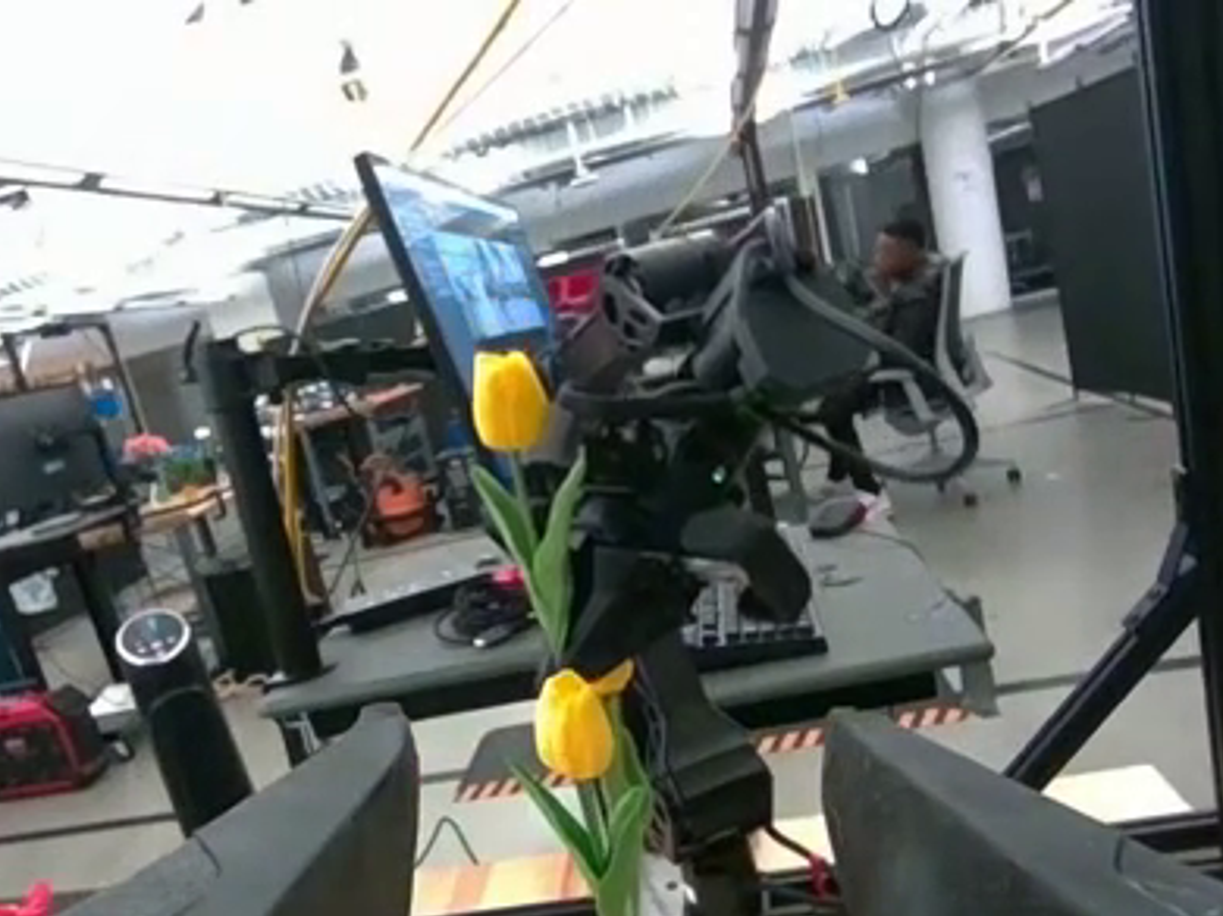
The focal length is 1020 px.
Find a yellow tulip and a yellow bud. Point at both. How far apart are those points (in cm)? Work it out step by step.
Yellow tulip: pixel (512, 409), depth ≈ 45.4 cm
Yellow bud: pixel (575, 732), depth ≈ 43.5 cm
Offset in the image plane ≈ 14.4 cm
Depth offset = 45.4 − 43.5 = 1.9 cm
Straight-line distance = √(offset in the image plane² + depth offset²) = √(14.4² + 1.9²) = 14.5 cm
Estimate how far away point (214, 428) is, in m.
1.139
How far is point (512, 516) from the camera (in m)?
0.511
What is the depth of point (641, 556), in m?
0.487
